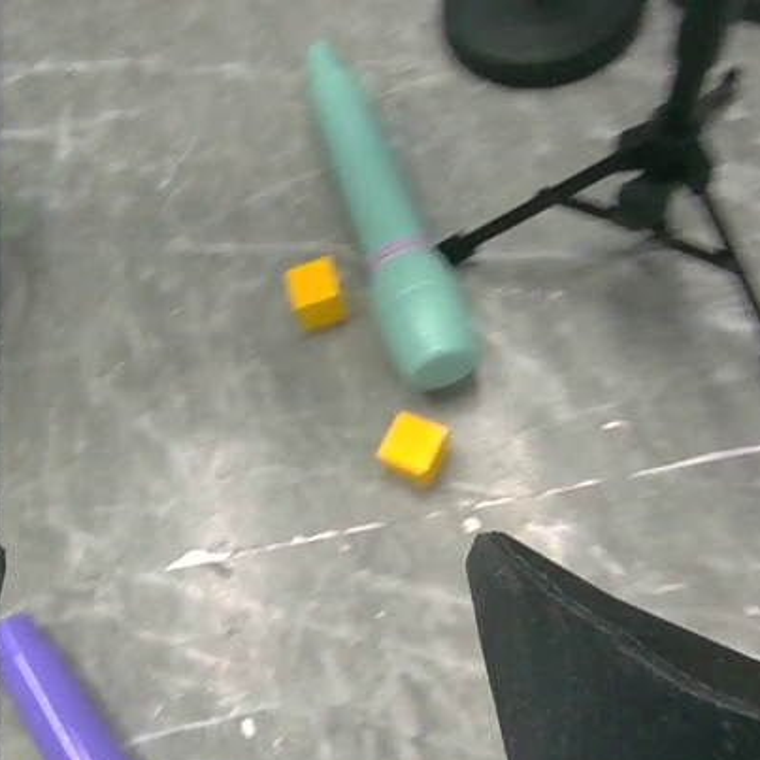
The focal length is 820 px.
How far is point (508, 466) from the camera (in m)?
0.394
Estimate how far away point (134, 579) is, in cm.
42.8
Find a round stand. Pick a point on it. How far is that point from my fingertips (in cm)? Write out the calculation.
Where the fingertips would meet: pixel (228, 552), depth ≈ 14.9 cm
Round stand: pixel (525, 42), depth ≈ 45.6 cm
Forward = object depth − fingertip depth = 45.6 − 14.9 = 30.7 cm
Right of the fingertips ≈ 15.4 cm
Down from the fingertips ≈ -24.7 cm
Straight-line distance = √(forward² + right² + down²) = √(30.7² + 15.4² + (-24.7)²) = 42.3 cm
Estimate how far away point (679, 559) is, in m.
0.359
